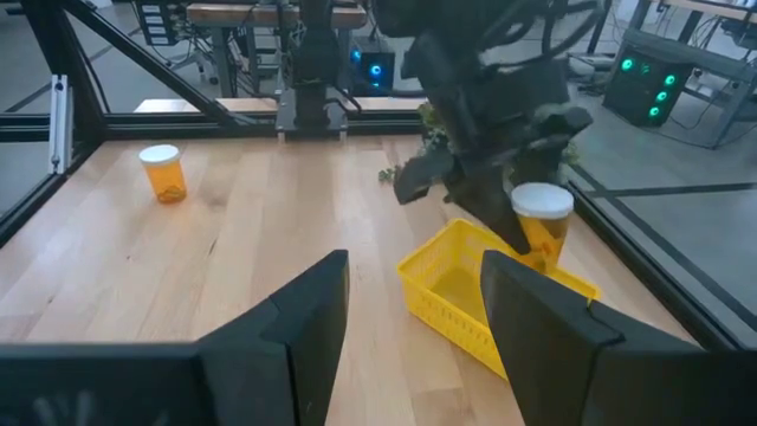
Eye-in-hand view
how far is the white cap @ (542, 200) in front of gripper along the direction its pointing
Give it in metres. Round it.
0.18
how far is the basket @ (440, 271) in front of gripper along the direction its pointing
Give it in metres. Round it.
0.26
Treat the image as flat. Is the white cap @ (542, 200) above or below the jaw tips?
Above.
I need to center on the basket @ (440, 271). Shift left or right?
right
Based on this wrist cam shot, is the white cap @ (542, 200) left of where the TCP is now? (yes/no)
No.
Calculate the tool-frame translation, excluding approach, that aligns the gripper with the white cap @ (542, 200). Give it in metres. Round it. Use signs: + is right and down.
0.12, 0.04
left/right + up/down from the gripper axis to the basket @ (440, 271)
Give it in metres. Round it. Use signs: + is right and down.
0.05, 0.14
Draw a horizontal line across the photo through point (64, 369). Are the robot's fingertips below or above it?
Above.
